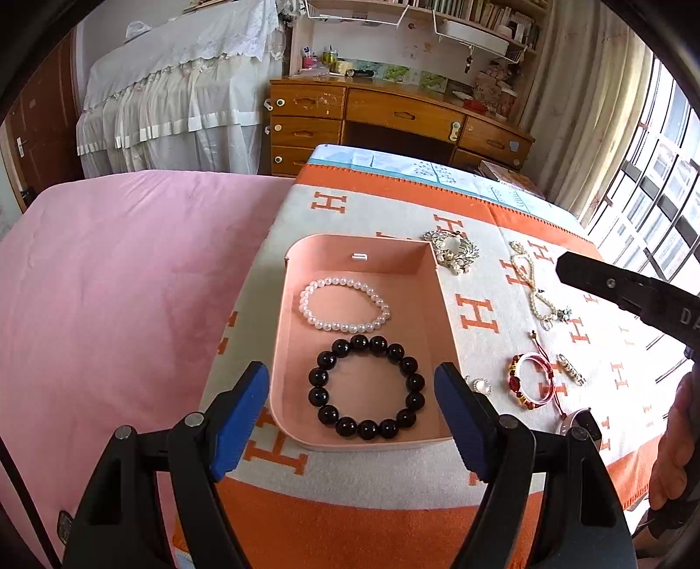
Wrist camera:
Prompt: What's the camera's distance to the point at (563, 366)? I need it in metres.
Response: 0.226

Prompt: I'm trying to figure out how much farther back the pink sheet near (131, 285) is than the pink tray near (363, 258). Any idea? I need it in metres.
Response: 0.122

Prompt: What distance separates the silver bar clip near (571, 370) from the camera? I need it in metres.
Response: 0.218

Prompt: Find the depth of the point at (203, 142). I need it in metres.
Response: 1.011

Prompt: What is the Euclidean distance between the silver bar clip near (571, 370) and the pink tray near (363, 258)? I need it in metres.
Response: 0.271

